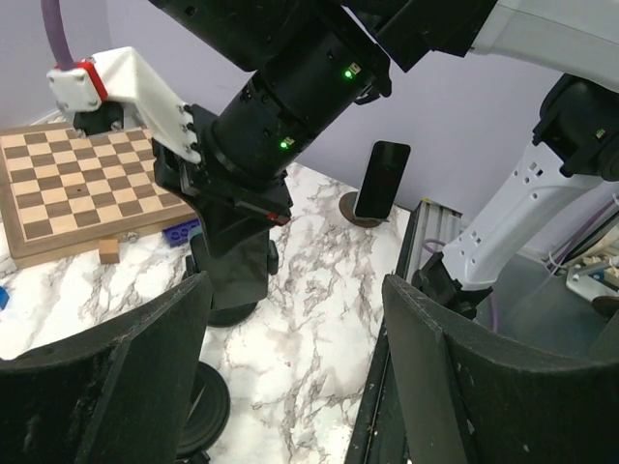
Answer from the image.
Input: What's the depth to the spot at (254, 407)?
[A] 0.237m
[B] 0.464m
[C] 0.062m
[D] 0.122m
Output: B
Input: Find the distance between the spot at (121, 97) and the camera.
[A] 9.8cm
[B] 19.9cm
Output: B
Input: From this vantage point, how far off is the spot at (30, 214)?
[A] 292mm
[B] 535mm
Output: B
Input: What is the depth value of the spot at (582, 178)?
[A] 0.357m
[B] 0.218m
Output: A
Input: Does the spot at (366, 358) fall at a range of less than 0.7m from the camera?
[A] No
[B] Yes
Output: B
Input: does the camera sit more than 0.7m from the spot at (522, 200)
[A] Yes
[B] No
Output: B
